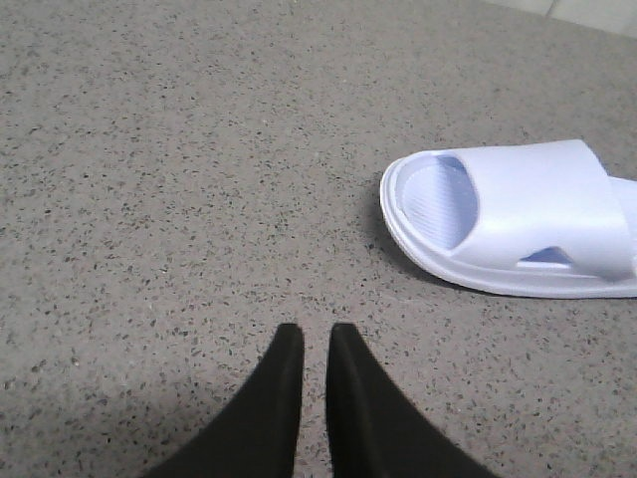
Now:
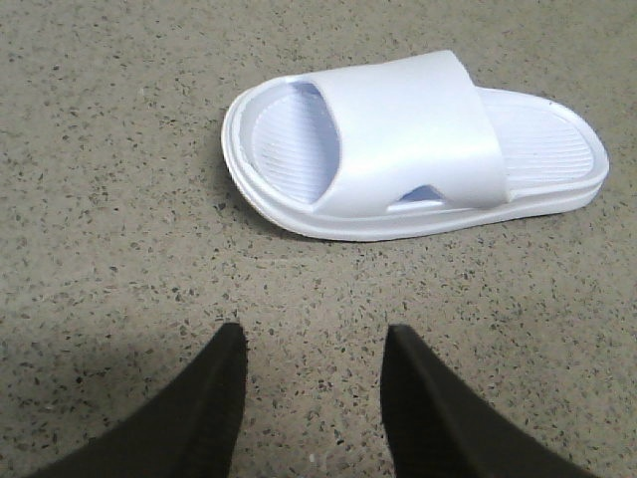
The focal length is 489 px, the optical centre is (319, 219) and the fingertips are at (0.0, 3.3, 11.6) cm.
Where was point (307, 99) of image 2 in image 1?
[447, 170]
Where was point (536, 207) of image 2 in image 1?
out of view
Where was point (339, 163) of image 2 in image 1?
[477, 219]
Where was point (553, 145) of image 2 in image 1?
out of view
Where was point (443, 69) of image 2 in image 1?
[575, 153]
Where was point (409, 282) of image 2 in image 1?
[533, 336]
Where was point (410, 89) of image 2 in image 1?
[543, 166]
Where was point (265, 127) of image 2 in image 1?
[412, 187]
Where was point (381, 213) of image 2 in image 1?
[511, 267]
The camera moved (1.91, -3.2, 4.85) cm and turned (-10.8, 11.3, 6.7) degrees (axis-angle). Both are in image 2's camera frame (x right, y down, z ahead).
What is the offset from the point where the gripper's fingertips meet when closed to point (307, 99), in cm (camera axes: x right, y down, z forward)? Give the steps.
Same point in image 1: (447, 170)
Lens distortion: small
With the camera's turn undone = (447, 170) rotated by (10.8, -11.3, -6.7) degrees = (339, 68)
Shift in x = 339 - 307 = 32 px
Pixels from centre = 339 - 319 = 20 px
Depth = (focal length × move right - pixels from centre × move ahead) / shift = (489 × 1.91 - 20 × 4.85) / 32 = (933.99 - 97) / 32 = 836.99 / 32 = 26.2 cm
Right of the camera = (x - centre x) × depth / focal length = (307 - 319) × 26.2 / 489 = -0.6 cm
Down from the camera = (y - centre y) × depth / focal length = (99 - 219) × 26.2 / 489 = -6.4 cm
From the fingertips = (right, down, depth) - fingertips = (-0.6, -6.4, 26.2) - (0.0, 3.3, 11.6) = (-0.6, -9.7, 14.6) cm
Would the fingertips close on that exact spot? no
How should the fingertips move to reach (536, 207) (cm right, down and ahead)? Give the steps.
Same point in image 1: out of view, so can't triangulate
Estimated depth ≈ 28.2 cm
Right of the camera = (x - centre x) × depth / focal length = (536 - 319) × 28.2 / 489 = 12.5 cm
Down from the camera = (y - centre y) × depth / focal length = (207 - 219) × 28.2 / 489 = -0.7 cm
From the fingertips = (right, down, depth) - fingertips = (12.5, -0.7, 28.2) - (0.0, 3.3, 11.6) = (12.5, -4.0, 16.6) cm
Would the fingertips close on that exact spot? no
